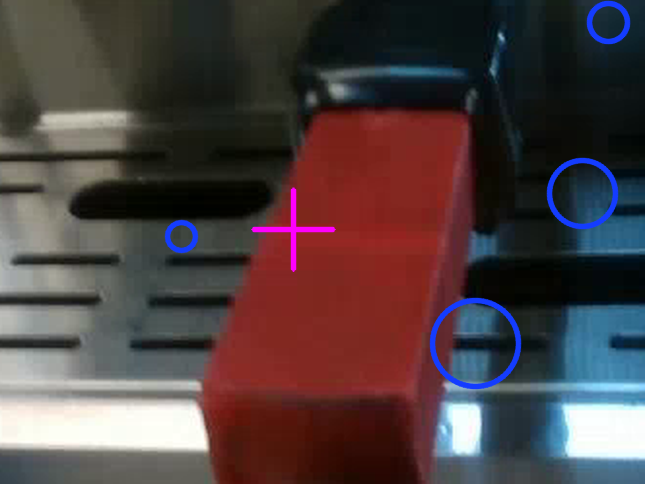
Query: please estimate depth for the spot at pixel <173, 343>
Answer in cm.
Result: Close to 27.6 cm.
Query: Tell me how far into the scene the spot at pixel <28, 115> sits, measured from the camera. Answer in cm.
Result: 36.6 cm, roughly.
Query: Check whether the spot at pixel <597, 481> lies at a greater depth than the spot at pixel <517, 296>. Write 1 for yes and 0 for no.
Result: 0
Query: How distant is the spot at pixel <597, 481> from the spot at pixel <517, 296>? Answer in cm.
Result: Looks like 5.5 cm.
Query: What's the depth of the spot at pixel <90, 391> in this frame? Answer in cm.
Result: The camera is 26.8 cm from the spot at pixel <90, 391>.
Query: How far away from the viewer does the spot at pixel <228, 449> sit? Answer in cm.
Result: About 11.5 cm from the camera.
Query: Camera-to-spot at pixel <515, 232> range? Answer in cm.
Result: Around 28.9 cm.
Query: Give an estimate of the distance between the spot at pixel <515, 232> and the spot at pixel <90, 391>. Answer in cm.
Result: Looks like 10.8 cm.
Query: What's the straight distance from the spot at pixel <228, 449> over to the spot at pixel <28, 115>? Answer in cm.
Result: My estimate is 26.9 cm.
